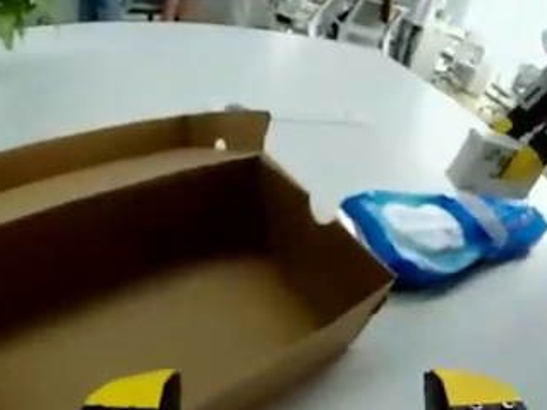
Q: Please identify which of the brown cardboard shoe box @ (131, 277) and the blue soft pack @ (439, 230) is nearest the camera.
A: The brown cardboard shoe box.
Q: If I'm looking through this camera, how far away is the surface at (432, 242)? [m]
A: 0.346 m.
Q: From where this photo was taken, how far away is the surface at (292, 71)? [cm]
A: 76.9 cm.
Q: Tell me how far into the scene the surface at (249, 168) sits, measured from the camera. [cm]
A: 30.3 cm.
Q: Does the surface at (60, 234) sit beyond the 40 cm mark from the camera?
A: Nope.
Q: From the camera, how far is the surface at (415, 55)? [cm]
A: 363.8 cm.
